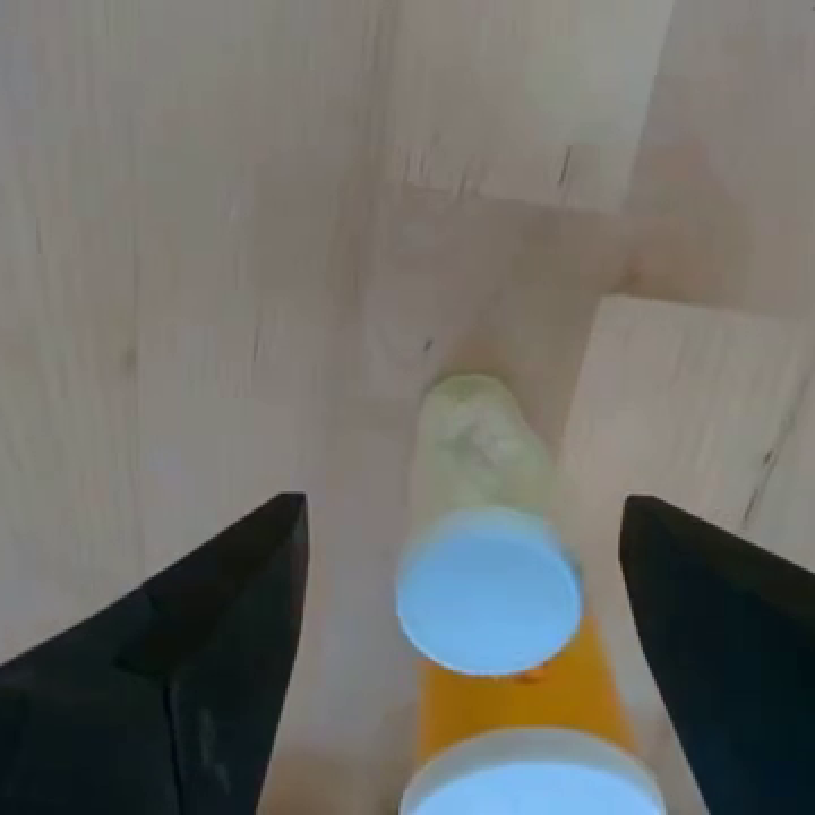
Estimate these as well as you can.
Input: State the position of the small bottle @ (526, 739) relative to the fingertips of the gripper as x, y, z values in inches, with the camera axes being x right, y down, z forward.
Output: (0.4, 1.4, 0.2)
